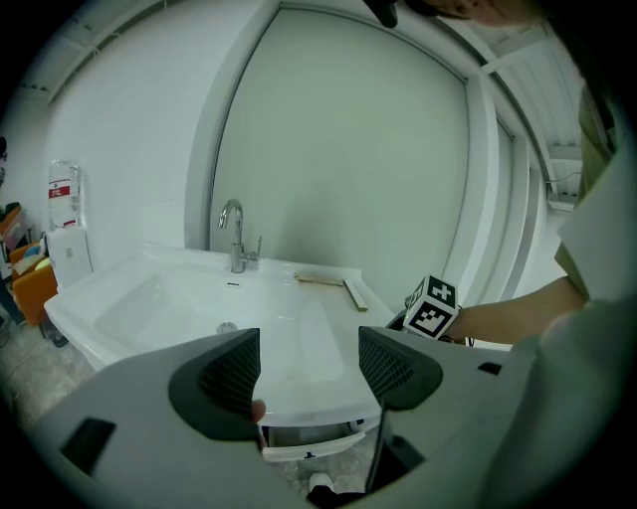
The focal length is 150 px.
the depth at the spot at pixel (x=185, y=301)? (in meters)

0.424 meters

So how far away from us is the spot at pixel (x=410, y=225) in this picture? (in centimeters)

75.9 centimeters

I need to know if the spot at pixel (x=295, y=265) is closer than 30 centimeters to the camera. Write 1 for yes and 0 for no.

0

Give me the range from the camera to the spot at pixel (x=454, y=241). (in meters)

0.835 meters

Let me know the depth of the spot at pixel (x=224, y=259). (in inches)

20.5 inches

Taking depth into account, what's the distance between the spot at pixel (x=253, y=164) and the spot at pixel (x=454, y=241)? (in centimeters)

130.7 centimeters

